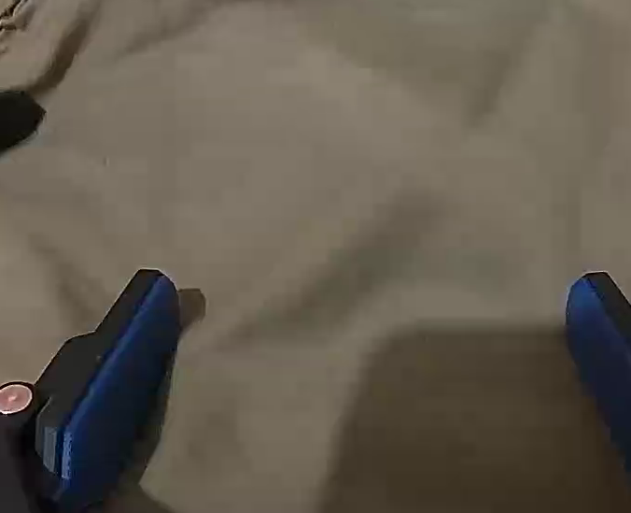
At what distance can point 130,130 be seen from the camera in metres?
0.149

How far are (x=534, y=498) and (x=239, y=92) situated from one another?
0.115 m

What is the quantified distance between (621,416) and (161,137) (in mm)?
124

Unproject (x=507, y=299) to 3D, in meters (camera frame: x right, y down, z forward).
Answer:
(0.039, 0.010, 0.114)

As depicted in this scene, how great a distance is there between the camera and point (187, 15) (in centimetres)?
14.7

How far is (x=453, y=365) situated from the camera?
111mm

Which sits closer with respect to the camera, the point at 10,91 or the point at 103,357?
the point at 103,357

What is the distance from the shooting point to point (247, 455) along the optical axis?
0.110 m

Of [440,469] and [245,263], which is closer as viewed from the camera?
[440,469]

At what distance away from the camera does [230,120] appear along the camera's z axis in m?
0.141

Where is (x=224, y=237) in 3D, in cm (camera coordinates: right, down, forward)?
(-2.1, -0.4, 13.1)

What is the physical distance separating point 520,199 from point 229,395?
74 mm

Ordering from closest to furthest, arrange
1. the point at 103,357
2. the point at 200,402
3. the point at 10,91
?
the point at 103,357, the point at 200,402, the point at 10,91

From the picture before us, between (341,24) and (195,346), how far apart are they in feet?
0.279

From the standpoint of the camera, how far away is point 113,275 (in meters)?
0.134

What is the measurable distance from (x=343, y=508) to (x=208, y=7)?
128 millimetres

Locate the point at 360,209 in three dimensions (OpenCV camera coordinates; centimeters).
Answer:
(1.0, -1.0, 12.4)

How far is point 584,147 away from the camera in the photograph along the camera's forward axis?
0.386 feet

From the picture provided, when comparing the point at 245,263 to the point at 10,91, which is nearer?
the point at 245,263

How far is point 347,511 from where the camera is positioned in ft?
0.337

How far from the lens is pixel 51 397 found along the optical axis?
8.0 centimetres

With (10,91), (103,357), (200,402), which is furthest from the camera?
(10,91)

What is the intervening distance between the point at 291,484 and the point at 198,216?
65 millimetres
